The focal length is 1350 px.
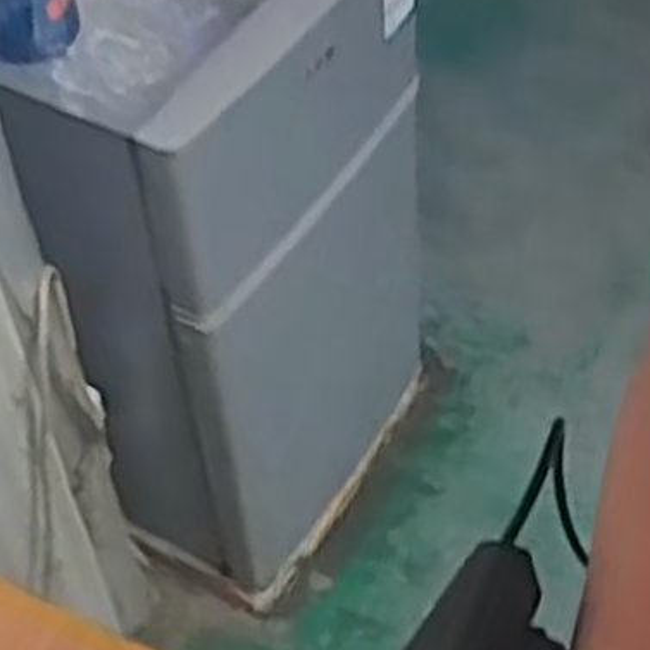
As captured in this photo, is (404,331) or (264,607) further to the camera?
(404,331)

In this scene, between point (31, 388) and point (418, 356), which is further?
point (418, 356)

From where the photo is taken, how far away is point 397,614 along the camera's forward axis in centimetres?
152.1

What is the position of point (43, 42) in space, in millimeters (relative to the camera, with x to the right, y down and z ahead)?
(-225, -227, 1083)

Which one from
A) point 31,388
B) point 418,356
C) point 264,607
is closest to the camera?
point 31,388

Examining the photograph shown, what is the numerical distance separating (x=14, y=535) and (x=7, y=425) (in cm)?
11.0

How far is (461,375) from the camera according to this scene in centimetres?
170.4

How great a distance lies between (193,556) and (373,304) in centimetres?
38.3

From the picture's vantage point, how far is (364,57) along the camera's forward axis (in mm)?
1210

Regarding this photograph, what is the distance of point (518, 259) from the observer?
180.4 centimetres

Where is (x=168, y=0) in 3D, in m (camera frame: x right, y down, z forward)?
(-0.132, -0.272, 1.133)

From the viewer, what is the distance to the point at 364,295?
1.665m

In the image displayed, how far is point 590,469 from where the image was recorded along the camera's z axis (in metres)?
1.651

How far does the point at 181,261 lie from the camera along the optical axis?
3.693 ft

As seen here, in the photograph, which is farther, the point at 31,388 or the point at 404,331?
the point at 404,331

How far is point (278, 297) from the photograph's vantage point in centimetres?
158.4

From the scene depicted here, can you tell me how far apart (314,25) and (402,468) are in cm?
64.4

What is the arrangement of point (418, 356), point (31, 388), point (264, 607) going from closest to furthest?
1. point (31, 388)
2. point (264, 607)
3. point (418, 356)

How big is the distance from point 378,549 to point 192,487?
24.2 centimetres

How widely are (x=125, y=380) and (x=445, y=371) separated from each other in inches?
18.41

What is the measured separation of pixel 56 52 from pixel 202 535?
23.97 inches

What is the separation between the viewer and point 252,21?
1.102 m

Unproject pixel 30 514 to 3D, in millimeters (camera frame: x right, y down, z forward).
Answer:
(-250, 161, 1154)
